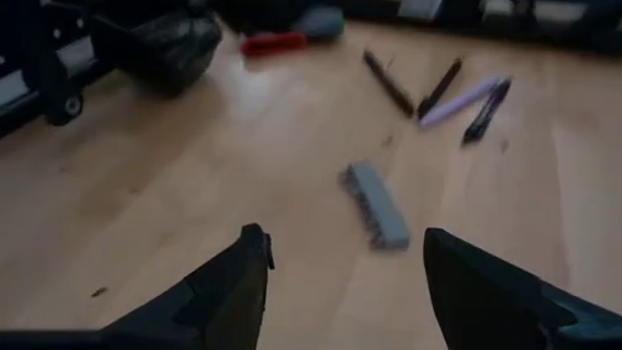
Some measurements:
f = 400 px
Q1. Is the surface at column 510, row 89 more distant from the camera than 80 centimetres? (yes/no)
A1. no

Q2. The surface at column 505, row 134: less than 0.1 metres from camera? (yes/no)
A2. no

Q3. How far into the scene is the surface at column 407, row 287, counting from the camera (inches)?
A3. Looks like 10 inches.

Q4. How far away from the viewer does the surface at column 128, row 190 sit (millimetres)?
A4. Roughly 307 millimetres from the viewpoint.

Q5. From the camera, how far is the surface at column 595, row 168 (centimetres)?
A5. Its depth is about 33 centimetres.

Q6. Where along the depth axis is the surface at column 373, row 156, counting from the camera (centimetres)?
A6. 34 centimetres.

